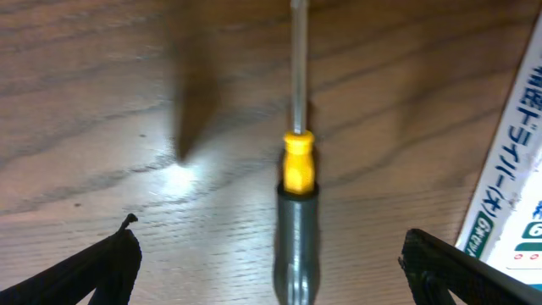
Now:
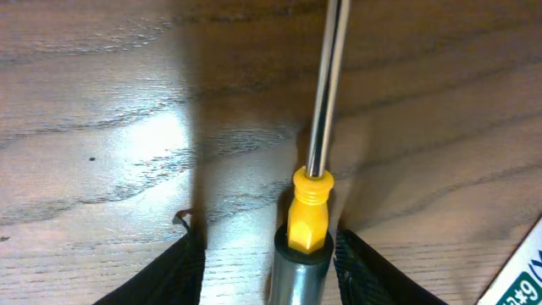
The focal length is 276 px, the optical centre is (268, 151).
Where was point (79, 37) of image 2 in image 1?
[137, 50]
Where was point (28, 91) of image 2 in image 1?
[103, 89]
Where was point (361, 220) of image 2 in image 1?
[342, 174]
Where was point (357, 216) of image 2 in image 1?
[339, 171]
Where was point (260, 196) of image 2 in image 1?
[262, 158]
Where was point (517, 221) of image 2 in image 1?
[468, 169]
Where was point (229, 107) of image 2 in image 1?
[235, 90]
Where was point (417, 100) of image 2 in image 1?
[366, 75]
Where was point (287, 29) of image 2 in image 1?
[270, 33]
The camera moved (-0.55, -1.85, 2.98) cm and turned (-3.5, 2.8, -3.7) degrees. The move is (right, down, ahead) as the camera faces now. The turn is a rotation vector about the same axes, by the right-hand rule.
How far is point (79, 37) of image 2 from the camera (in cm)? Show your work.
Match in image 1: (137, 50)
Lens distortion: small
Without the rotation = (137, 50) rotated by (3.5, -2.8, 3.7) degrees = (124, 18)
Disparity in x = 124 - 79 = 45 px
Pixels from centre = 124 - 268 = -144 px
Depth = (focal length · move right - pixels from centre · move ahead) / disparity = (276 · (-0.55) - (-144) · 2.98) / 45 = (-151.8 - (-429.12)) / 45 = 277.32 / 45 = 6.2 cm
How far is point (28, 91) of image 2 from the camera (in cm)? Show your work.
Match in image 1: (103, 89)
Lens distortion: small
Without the rotation = (103, 89) rotated by (3.5, -2.8, 3.7) degrees = (86, 57)
Disparity in x = 86 - 28 = 58 px
Pixels from centre = 86 - 268 = -182 px
Depth = (focal length · move right - pixels from centre · move ahead) / disparity = (276 · (-0.55) - (-182) · 2.98) / 58 = (-151.8 - (-542.36)) / 58 = 390.56 / 58 = 6.7 cm
